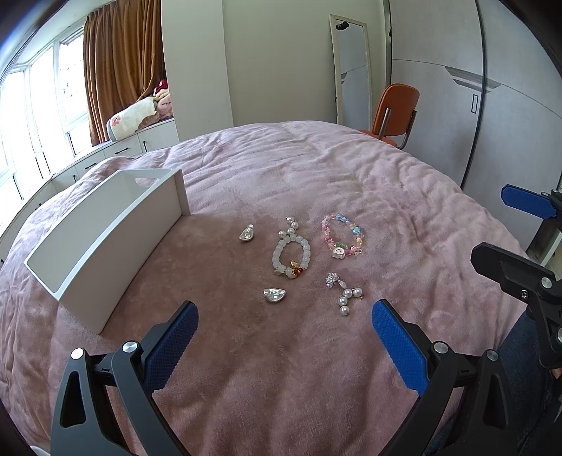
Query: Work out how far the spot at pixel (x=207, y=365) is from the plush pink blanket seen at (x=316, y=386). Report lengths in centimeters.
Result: around 11.8 cm
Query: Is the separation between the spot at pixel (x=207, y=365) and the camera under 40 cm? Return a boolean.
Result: true
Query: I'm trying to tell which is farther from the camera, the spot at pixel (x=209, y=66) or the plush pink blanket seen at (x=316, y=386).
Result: the spot at pixel (x=209, y=66)
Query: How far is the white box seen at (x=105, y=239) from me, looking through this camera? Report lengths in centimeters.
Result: around 19.5 cm
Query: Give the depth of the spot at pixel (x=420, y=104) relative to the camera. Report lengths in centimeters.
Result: around 118.0 cm
